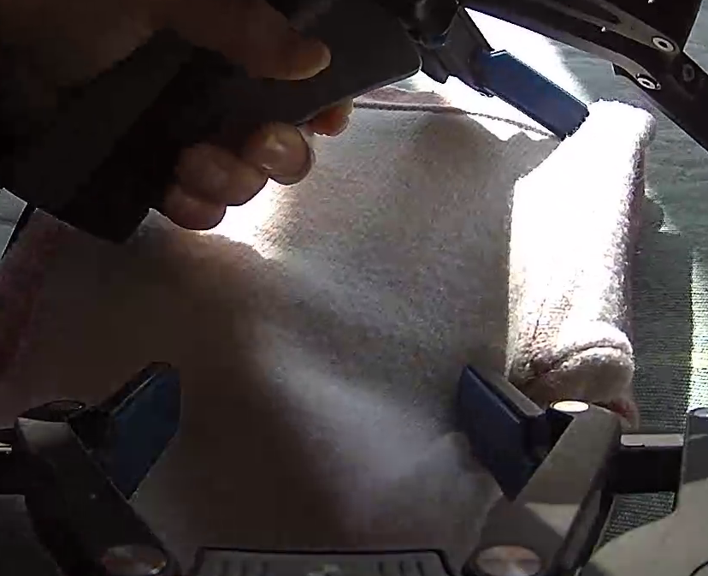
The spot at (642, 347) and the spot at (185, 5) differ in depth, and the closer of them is the spot at (185, 5).
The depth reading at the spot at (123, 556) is 58 mm.
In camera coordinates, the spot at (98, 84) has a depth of 149 mm.
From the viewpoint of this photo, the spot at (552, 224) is 192 mm away.
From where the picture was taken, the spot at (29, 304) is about 206 mm away.
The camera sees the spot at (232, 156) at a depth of 168 mm.
